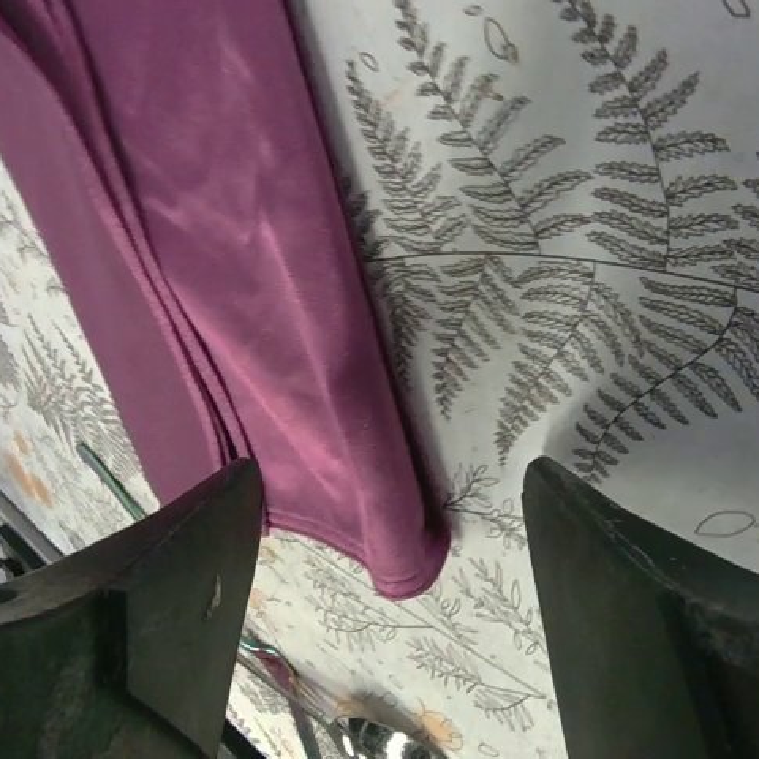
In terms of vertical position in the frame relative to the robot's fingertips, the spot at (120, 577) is further down.
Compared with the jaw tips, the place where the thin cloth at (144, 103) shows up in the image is higher.
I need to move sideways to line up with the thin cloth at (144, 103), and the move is 70 millimeters left.
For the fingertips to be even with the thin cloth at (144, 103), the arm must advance 102 millimeters.
